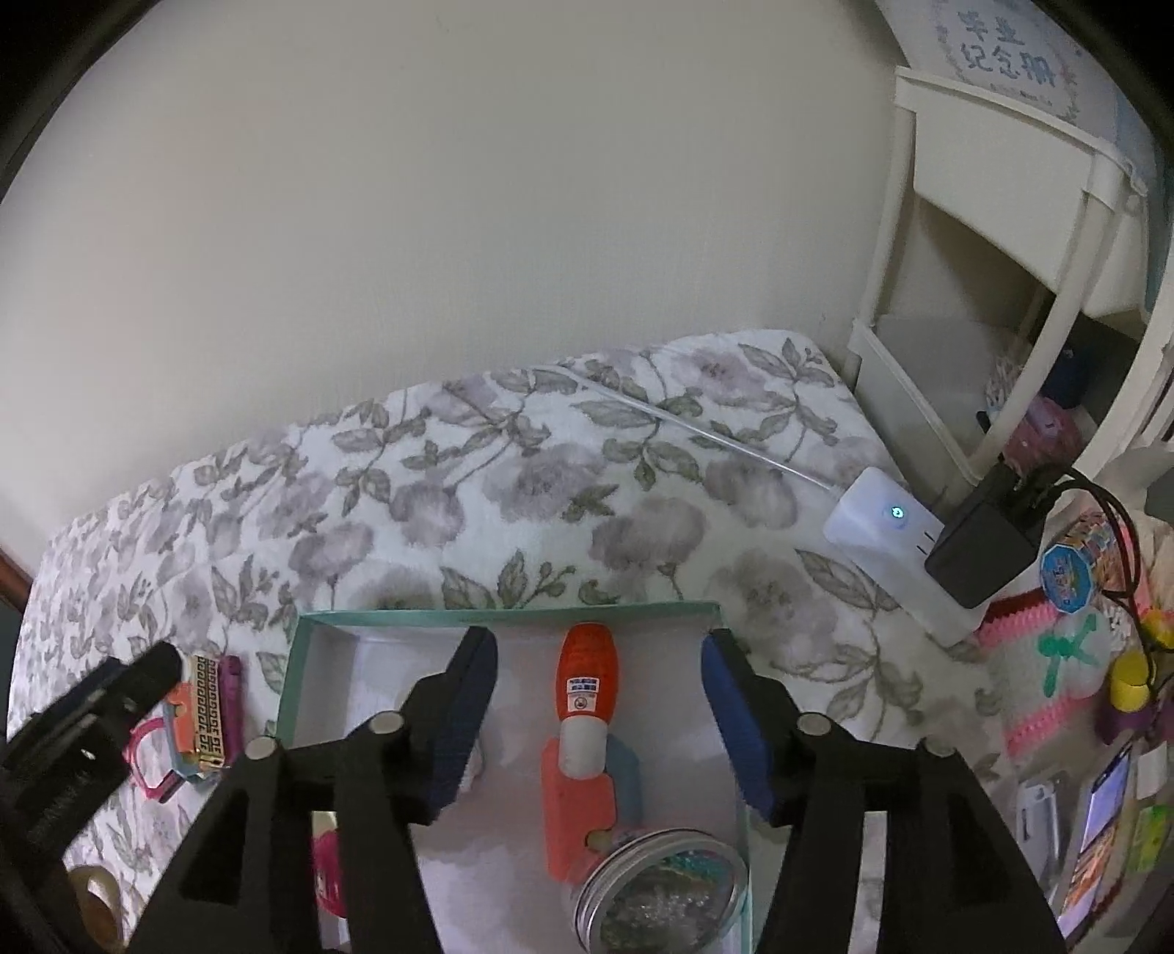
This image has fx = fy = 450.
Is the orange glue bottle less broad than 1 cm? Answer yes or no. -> no
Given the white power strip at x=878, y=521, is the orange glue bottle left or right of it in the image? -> left
